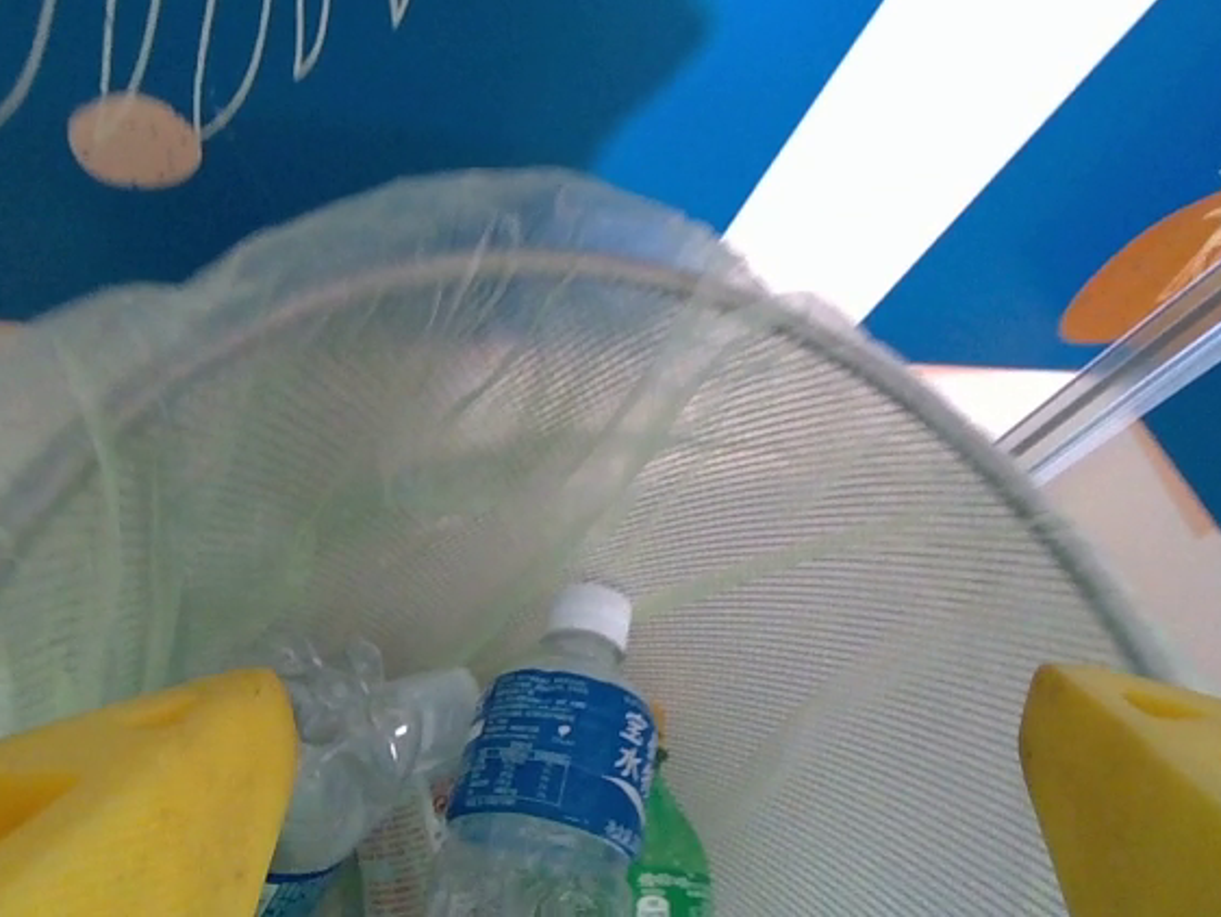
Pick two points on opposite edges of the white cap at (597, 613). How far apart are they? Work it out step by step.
Real span: about 2.8 cm
Edges: (555, 602), (628, 622)
Span in pixels = sqrt((628 - 555)^2 + (622 - 602)^2) = 76 px
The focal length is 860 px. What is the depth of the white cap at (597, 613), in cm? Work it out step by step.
Distance = focal length * real span / span in pixels = 860 * 2.8 / 76 = 31.7 cm
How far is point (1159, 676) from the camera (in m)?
0.212
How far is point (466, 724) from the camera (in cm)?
29.4
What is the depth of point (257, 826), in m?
0.088
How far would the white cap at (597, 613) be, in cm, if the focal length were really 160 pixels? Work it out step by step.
Distance = focal length * real span / span in pixels = 160 * 2.8 / 76 = 5.9 cm
